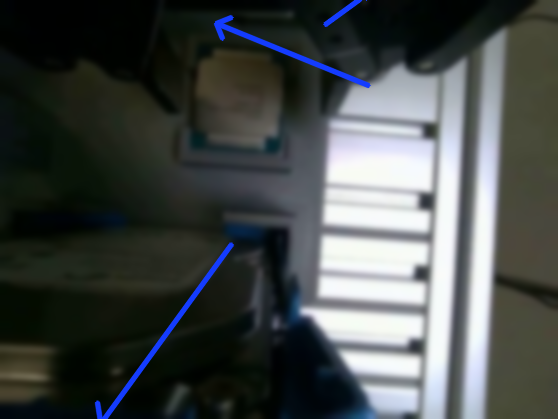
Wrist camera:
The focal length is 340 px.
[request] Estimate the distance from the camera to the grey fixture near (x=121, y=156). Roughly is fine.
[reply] 0.18 m
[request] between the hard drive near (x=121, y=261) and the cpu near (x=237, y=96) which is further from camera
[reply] the cpu
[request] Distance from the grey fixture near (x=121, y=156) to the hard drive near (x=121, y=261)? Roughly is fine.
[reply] 0.11 m
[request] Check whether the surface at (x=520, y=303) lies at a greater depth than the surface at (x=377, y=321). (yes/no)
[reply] yes
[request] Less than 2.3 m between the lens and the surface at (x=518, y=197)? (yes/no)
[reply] yes
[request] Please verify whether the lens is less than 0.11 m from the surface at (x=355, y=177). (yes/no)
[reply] no
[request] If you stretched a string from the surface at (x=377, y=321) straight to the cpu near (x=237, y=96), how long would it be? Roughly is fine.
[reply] 0.14 m
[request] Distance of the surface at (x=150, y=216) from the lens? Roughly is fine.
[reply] 0.18 m
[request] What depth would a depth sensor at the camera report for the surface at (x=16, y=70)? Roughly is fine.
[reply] 0.17 m
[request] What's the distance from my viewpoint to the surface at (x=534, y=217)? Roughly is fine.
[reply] 1.02 m
